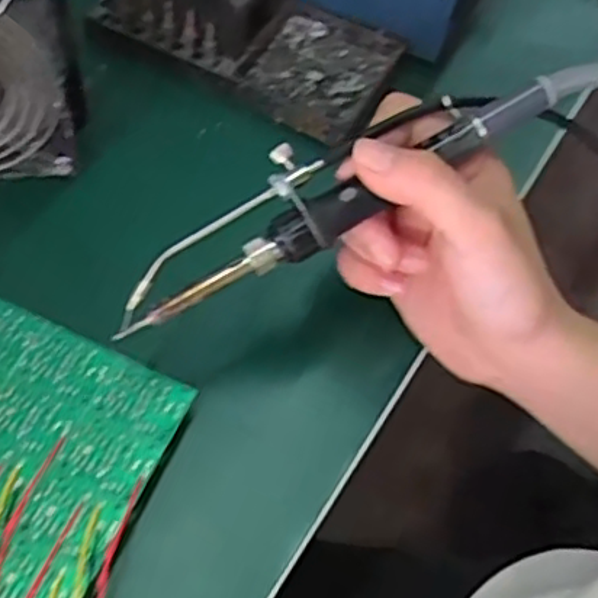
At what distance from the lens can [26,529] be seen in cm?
28.9

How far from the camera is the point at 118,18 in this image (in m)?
0.422

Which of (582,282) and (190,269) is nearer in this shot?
(190,269)

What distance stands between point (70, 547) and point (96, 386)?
0.062 meters

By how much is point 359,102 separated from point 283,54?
0.182 ft

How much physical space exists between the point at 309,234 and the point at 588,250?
1.055 m

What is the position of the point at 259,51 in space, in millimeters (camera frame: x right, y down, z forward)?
(-21, -132, 424)

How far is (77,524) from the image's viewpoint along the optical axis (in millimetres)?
291

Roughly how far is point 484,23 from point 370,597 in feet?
1.143

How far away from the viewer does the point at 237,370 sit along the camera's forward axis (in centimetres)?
40.1

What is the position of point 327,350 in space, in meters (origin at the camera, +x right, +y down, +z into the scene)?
(0.013, 0.025, 0.401)

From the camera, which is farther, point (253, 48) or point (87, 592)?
point (253, 48)

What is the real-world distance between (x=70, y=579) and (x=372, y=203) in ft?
0.562

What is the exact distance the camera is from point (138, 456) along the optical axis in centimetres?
30.7

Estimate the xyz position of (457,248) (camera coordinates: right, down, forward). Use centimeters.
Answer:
(5.7, -1.8, 30.0)

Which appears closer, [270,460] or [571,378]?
[571,378]

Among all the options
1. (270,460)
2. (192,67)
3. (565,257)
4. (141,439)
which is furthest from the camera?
(565,257)

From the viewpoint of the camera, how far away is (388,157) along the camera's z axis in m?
0.298

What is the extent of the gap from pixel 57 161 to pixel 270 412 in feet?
0.514

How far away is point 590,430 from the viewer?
0.352 meters

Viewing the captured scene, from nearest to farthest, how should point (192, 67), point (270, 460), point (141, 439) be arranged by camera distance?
point (141, 439) < point (270, 460) < point (192, 67)

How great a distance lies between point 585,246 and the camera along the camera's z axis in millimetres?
1258

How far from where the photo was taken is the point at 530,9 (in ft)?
1.601
